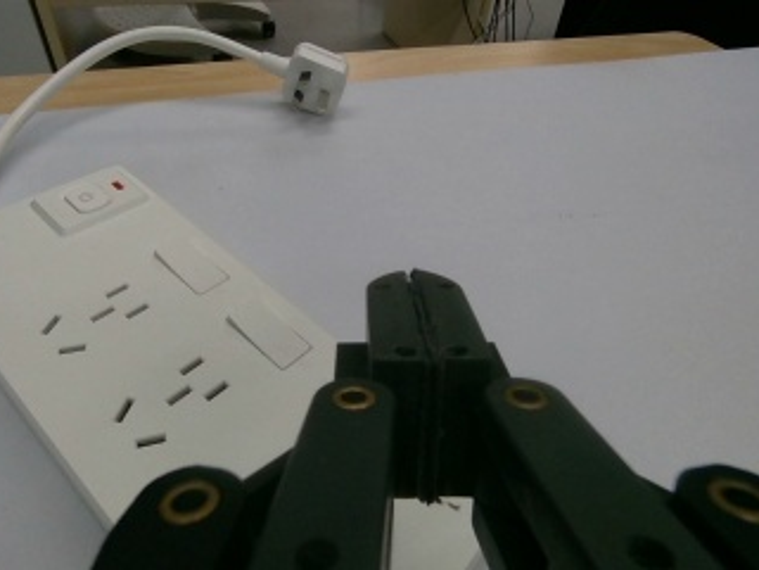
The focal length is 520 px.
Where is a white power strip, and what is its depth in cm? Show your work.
Pixel: (162, 364)
Edges: (20, 405), (226, 253)
Size in the image = √((226 - 20)² + (405 - 253)²) = 256 px
True size ≈ 8.4 cm
Distance = focal length · true size / size in the image = 520 · 8.4 / 256 = 17.1 cm
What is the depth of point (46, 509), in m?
0.15
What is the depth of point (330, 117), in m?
0.33
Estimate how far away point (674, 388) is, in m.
0.21
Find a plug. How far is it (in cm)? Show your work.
Pixel: (316, 77)
Edges: (304, 110), (324, 51)
Size in the image = √((324 - 304)² + (110 - 51)²) = 62 px
True size ≈ 3.6 cm
Distance = focal length · true size / size in the image = 520 · 3.6 / 62 = 30.2 cm
